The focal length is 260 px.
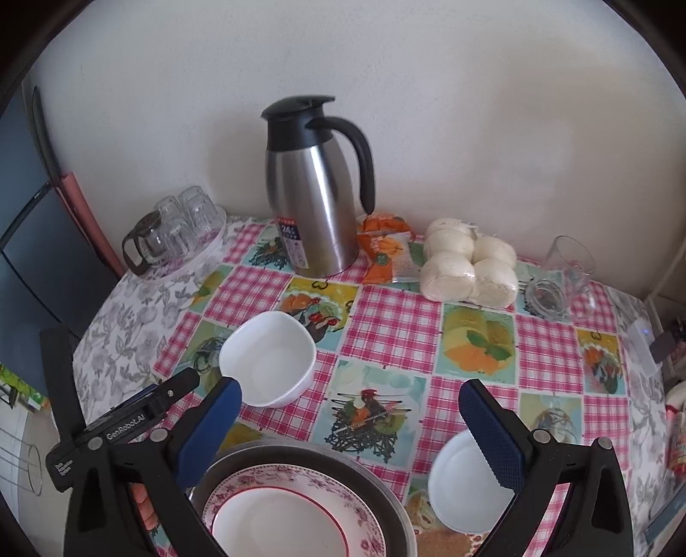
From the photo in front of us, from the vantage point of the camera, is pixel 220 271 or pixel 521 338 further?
pixel 220 271

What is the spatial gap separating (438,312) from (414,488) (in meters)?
0.24

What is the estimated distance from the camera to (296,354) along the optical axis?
34.4cm

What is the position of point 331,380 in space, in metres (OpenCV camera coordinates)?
(-0.021, 0.099, 0.322)

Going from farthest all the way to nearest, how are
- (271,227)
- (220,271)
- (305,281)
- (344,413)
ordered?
(271,227) > (220,271) > (305,281) > (344,413)

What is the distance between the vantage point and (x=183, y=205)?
19.31 inches

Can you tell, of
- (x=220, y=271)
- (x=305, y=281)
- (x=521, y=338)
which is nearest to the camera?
(x=521, y=338)

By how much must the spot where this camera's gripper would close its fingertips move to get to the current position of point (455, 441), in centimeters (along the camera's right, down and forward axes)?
(10.2, 9.8, 8.4)

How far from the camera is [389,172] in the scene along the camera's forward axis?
423 mm

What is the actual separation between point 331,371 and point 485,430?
0.27 meters

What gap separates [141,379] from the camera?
334mm

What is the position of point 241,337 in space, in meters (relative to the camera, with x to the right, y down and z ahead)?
(-0.134, 0.045, 0.310)

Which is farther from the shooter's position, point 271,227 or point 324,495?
point 271,227

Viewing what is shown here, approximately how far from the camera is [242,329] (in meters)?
0.31

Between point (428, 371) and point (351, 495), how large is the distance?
0.18 m

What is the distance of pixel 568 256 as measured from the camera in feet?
0.92

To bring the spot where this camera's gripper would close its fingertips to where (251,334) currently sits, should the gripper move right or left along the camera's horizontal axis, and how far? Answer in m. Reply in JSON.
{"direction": "left", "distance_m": 0.124}

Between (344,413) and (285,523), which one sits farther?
(344,413)

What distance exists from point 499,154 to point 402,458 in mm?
460

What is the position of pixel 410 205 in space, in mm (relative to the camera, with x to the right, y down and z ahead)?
(117, -182, 461)

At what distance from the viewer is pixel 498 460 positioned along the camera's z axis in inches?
2.60

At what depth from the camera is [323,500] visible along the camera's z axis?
0.20 metres

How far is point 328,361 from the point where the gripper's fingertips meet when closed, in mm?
216

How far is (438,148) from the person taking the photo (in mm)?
359

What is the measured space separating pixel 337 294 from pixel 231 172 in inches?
15.56

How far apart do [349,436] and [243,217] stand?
536 millimetres

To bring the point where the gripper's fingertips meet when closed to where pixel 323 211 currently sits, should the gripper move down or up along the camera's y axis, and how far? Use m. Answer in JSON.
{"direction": "up", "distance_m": 0.160}
